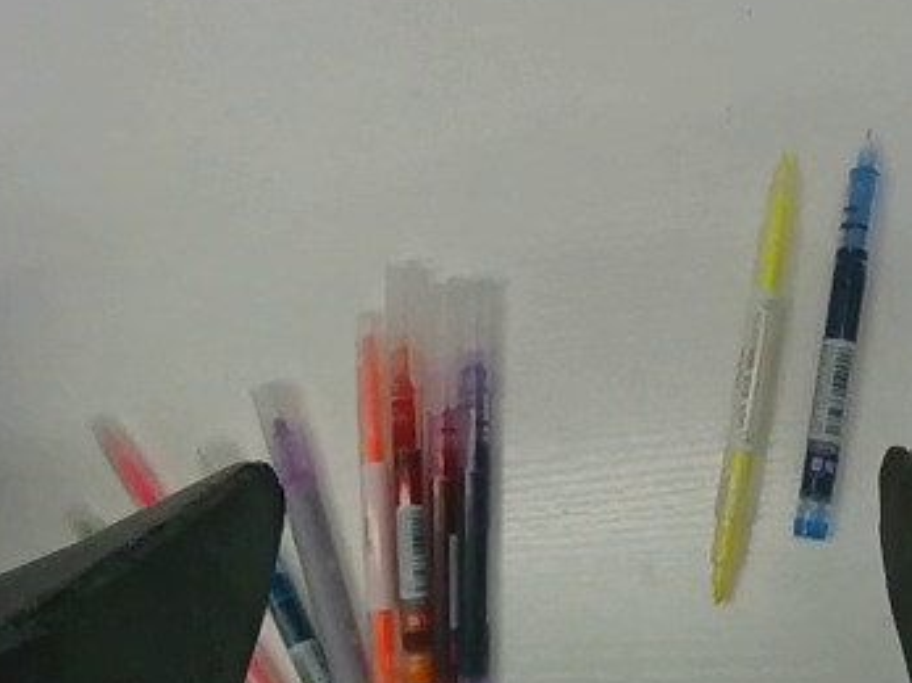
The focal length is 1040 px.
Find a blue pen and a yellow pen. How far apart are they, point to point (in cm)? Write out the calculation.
Blue pen: pixel (837, 340), depth ~ 30.1 cm
Yellow pen: pixel (752, 379), depth ~ 30.9 cm
Gap across the image ~ 2.6 cm
Depth gap = 30.9 - 30.1 = 0.8 cm
Distance = sqrt(gap across the image**2 + depth gap**2) = sqrt(2.6**2 + 0.8**2) = 2.7 cm
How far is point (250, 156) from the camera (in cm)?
40.1
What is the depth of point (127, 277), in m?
0.410
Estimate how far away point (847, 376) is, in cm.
30.4
